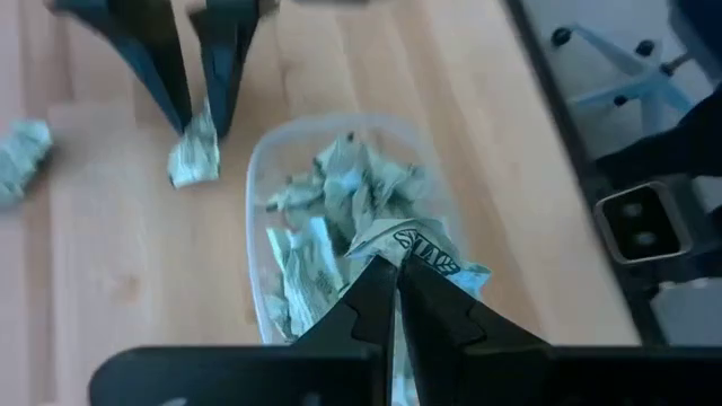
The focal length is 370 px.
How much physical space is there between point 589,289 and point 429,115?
0.154m

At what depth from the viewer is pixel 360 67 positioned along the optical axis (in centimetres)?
24.9

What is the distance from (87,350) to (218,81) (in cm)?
14.5

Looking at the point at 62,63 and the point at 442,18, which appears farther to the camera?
the point at 442,18

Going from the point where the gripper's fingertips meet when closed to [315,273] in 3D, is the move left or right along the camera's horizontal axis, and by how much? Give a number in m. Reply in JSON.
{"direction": "left", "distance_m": 0.031}

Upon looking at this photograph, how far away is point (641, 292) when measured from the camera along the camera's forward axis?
0.779 feet

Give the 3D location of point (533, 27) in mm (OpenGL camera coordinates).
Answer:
(134, 142, -288)

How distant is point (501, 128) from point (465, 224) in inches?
3.12

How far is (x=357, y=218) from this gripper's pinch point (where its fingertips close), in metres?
0.068

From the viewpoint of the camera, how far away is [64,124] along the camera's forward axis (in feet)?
0.664

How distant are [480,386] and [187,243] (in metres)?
0.184

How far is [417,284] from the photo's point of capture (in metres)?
0.084

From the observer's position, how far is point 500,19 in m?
0.286

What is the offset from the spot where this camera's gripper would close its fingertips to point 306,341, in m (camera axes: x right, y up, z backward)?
(-0.019, -0.003, 0.050)

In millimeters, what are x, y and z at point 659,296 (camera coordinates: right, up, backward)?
(195, -59, -239)

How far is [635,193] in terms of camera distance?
8.38 inches

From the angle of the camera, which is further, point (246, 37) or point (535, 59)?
point (535, 59)

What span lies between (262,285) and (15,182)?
14.5 cm

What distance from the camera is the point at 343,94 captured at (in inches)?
9.47

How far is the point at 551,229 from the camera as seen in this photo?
0.240 metres

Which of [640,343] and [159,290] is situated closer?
[159,290]

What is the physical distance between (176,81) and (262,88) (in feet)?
0.169

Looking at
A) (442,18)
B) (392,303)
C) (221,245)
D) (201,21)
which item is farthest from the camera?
(442,18)

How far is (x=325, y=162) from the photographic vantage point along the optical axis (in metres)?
0.187

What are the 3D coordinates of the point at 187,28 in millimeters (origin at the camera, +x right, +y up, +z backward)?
(-114, 115, -235)

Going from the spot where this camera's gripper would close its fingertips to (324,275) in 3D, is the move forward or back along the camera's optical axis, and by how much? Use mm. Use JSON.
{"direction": "forward", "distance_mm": 47}

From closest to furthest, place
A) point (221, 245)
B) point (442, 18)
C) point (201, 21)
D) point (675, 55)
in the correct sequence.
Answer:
point (201, 21) < point (221, 245) < point (442, 18) < point (675, 55)
